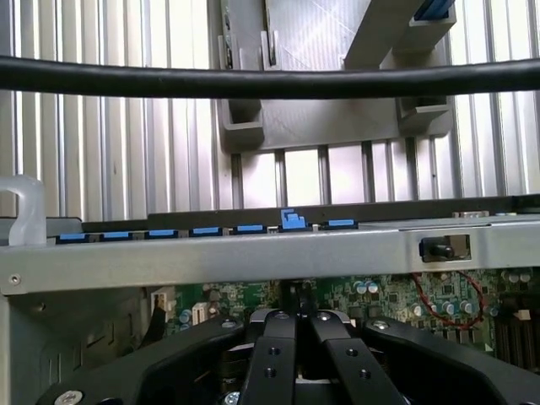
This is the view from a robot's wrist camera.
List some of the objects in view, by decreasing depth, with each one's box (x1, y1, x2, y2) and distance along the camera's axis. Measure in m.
green circuit board: [167, 268, 540, 352], 0.272 m
red wire: [412, 271, 484, 330], 0.269 m
blue plastic clip: [281, 208, 306, 230], 0.159 m
white plastic hook: [0, 176, 46, 246], 0.153 m
blue plastic clip: [192, 227, 220, 235], 0.147 m
blue plastic clip: [102, 231, 130, 239], 0.147 m
blue plastic clip: [328, 219, 354, 227], 0.147 m
blue plastic clip: [237, 224, 263, 233], 0.146 m
blue plastic clip: [59, 233, 87, 241], 0.146 m
blue plastic clip: [148, 230, 175, 237], 0.145 m

